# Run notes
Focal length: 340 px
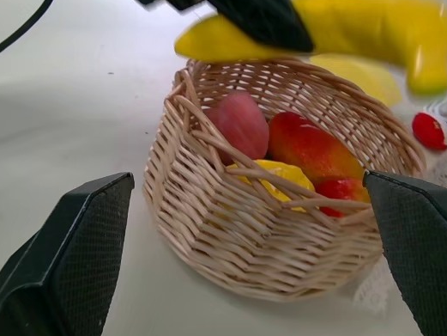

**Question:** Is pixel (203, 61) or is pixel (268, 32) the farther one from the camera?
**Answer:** pixel (203, 61)

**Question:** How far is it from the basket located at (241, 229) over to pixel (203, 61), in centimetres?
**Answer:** around 12.3cm

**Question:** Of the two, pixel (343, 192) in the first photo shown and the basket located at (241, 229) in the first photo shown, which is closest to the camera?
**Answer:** the basket located at (241, 229) in the first photo shown

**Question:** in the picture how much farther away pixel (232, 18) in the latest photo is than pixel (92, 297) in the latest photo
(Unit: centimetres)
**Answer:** around 11.2cm

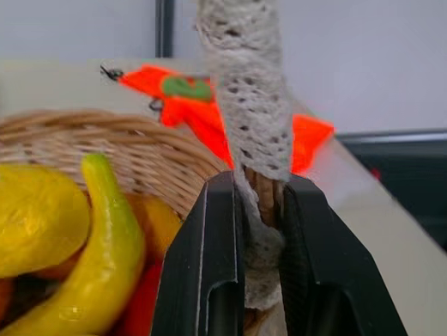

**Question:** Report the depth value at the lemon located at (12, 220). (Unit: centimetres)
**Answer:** around 14.6cm

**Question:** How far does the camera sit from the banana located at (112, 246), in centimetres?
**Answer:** around 16.2cm

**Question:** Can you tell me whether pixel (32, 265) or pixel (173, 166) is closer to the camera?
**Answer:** pixel (32, 265)

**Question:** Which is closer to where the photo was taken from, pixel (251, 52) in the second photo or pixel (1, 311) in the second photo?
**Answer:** pixel (251, 52) in the second photo

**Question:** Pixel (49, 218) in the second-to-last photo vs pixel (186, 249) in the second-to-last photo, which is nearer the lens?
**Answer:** pixel (49, 218) in the second-to-last photo

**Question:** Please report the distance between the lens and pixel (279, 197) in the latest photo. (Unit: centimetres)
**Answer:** around 7.6cm

